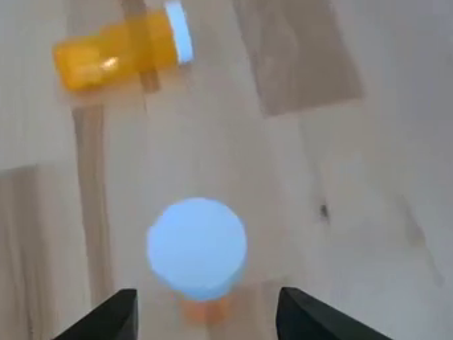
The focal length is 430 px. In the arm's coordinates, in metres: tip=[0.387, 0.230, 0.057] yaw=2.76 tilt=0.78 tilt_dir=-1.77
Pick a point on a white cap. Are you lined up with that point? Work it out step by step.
White cap: pixel (196, 245)
Going straight down, the gripper lands at: (209, 306)
Gap right in the picture ≈ -0.002 m
Gap up in the picture ≈ 0.015 m
Picture right, in the arm's axes = (cos(yaw), sin(yaw)) = (cos(2.76), sin(2.76)) = (-0.928, 0.372)
Picture up, in the arm's axes = (-sin(yaw), cos(yaw)) = (-0.372, -0.928)
Move = gap right × picture right + gap up × picture up = -0.002 × (-0.928, 0.372) + 0.015 × (-0.372, -0.928) = (-0.004, -0.015) m
New position = tip + move = (0.387, 0.230) + (-0.004, -0.015) = (0.383, 0.215) m
Distance to move = √((-0.004)² + (-0.015)²) = 0.016 m
Lined up (within 0.02 m)? 0.016 < 0.02, so yes
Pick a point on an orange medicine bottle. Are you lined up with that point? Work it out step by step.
Orange medicine bottle: pixel (141, 45)
Going straight down, the gripper lands at: (209, 306)
Gap right in the picture ≈ -0.030 m
Gap up in the picture ≈ 0.134 m
Picture right, in the arm's axes = (cos(yaw), sin(yaw)) = (cos(2.76), sin(2.76)) = (-0.928, 0.372)
Picture up, in the arm's axes = (-sin(yaw), cos(yaw)) = (-0.372, -0.928)
Move = gap right × picture right + gap up × picture up = -0.030 × (-0.928, 0.372) + 0.134 × (-0.372, -0.928) = (-0.022, -0.136) m
New position = tip + move = (0.387, 0.230) + (-0.022, -0.136) = (0.365, 0.094) m
Distance to move = √((-0.022)² + (-0.136)²) = 0.138 m
Lined up (within 0.02 m)? 0.138 ≥ 0.02, so no
